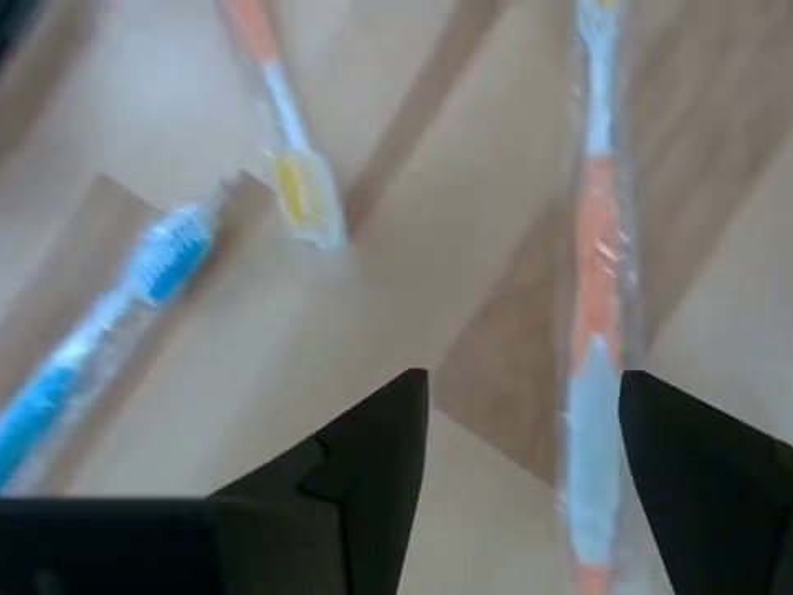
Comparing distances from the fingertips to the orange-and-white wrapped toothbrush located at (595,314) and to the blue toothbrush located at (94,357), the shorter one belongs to the orange-and-white wrapped toothbrush.
